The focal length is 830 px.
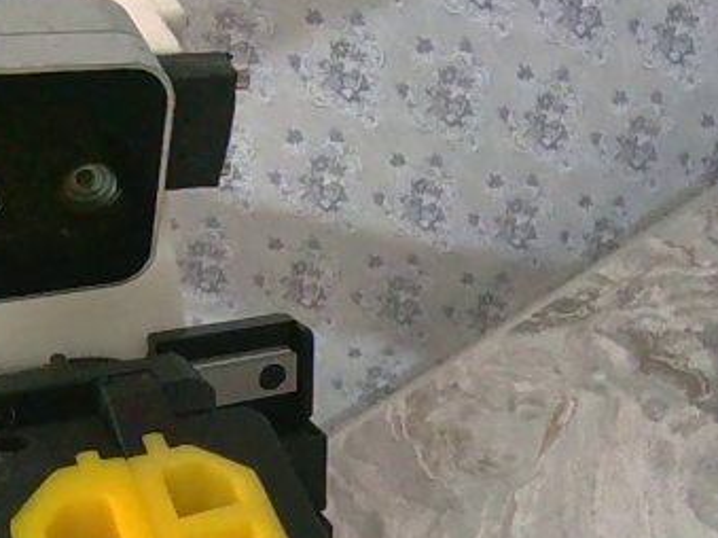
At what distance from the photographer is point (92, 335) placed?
0.142m

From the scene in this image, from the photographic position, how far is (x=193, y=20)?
568 millimetres

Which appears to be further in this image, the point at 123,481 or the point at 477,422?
the point at 477,422

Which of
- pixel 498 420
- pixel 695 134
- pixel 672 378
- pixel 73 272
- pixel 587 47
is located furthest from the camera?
pixel 695 134

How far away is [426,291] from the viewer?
2.328 ft

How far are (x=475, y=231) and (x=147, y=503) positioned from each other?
612mm

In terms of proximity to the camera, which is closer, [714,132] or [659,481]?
[659,481]

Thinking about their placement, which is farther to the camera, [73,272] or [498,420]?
[498,420]

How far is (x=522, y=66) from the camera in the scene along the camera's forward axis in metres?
0.652

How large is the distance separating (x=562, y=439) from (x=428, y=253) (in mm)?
202

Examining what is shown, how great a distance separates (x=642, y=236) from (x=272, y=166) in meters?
0.291

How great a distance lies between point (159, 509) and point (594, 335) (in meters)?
0.547

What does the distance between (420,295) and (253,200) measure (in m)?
0.170

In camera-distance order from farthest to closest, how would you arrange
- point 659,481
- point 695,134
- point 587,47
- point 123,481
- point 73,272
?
point 695,134 > point 587,47 > point 659,481 > point 73,272 > point 123,481

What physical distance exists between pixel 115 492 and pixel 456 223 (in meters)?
0.602

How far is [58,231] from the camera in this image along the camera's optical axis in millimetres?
128

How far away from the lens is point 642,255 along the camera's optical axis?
65.3 cm

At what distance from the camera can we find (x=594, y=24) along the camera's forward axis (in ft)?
2.146

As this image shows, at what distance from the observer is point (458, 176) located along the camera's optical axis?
675 millimetres

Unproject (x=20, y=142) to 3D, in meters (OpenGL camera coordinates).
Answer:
(-0.050, 0.019, -0.117)

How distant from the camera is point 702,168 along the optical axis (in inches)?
28.84

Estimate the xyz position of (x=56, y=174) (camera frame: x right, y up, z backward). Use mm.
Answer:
(-47, 15, -123)

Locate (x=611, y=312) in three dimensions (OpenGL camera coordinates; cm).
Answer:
(18.0, -3.2, -62.4)
